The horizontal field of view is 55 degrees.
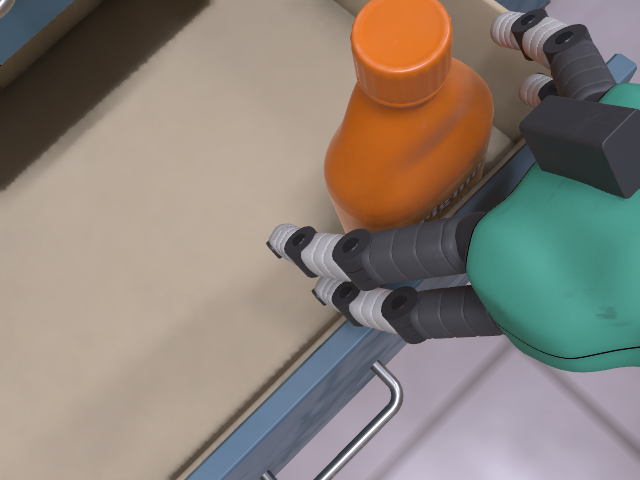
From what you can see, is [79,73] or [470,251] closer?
[470,251]

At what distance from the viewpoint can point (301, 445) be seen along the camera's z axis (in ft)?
1.398

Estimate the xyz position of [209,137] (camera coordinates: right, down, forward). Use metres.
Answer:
(-0.095, -0.088, 0.521)

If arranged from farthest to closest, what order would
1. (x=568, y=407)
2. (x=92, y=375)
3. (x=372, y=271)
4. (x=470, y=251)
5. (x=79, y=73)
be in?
(x=568, y=407) > (x=79, y=73) > (x=92, y=375) > (x=372, y=271) > (x=470, y=251)

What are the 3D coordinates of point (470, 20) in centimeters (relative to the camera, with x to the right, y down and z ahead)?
(9.7, -14.2, 39.4)

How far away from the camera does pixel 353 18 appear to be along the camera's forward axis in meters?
0.531

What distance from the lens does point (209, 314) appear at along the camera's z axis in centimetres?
47.6

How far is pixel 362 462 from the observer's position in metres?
0.913

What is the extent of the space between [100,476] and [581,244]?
410 millimetres

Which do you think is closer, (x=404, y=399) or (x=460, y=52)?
(x=460, y=52)

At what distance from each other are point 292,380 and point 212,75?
1.075ft

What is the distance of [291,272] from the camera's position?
474mm

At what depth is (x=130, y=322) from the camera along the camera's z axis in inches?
19.09

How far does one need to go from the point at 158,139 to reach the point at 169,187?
48 mm

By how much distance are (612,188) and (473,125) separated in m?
0.141

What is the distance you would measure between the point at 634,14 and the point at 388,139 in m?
0.992

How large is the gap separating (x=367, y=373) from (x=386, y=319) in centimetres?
17.0

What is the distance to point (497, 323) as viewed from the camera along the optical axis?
0.659 feet

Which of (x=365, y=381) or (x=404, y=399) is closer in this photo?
(x=365, y=381)

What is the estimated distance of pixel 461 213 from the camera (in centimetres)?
31.7

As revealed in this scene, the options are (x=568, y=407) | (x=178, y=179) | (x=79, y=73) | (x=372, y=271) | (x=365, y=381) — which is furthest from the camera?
(x=568, y=407)

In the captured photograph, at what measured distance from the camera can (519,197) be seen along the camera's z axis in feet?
0.610

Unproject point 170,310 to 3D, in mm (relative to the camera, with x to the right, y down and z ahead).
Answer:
(-118, 56, 482)
